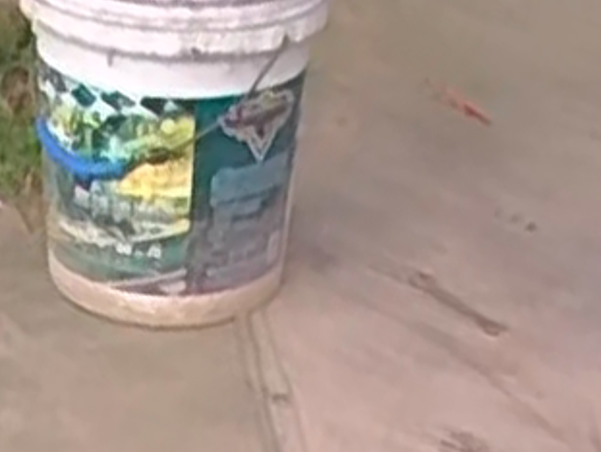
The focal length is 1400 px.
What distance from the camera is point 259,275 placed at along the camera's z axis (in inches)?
60.93

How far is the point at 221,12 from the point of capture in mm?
1334

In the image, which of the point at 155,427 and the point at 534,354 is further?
the point at 534,354

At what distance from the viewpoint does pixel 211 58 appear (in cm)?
134.6

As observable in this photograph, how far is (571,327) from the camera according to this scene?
1539mm

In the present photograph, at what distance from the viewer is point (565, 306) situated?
158.8 cm

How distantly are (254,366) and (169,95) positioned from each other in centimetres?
28.9

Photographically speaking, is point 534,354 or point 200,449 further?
point 534,354

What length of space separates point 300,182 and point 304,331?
1.043 feet

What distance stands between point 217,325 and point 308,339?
0.332 ft

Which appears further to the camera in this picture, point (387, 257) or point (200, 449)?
point (387, 257)

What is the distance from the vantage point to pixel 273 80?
141.3 centimetres

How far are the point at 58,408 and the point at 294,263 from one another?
391 millimetres

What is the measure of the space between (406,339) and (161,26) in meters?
0.435

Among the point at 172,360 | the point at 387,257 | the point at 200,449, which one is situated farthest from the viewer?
the point at 387,257

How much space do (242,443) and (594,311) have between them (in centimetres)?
47.3

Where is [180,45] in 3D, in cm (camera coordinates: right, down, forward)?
(-11.3, -17.0, 133.4)

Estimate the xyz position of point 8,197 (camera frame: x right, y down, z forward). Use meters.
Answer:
(-0.362, -0.035, 1.732)

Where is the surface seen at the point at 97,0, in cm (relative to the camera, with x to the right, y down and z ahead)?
(-19.0, -21.0, 132.2)

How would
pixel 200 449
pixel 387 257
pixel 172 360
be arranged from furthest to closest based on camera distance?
pixel 387 257 > pixel 172 360 > pixel 200 449

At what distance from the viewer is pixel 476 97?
208.6 centimetres

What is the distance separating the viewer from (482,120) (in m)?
2.027

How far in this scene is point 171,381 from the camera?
4.654ft
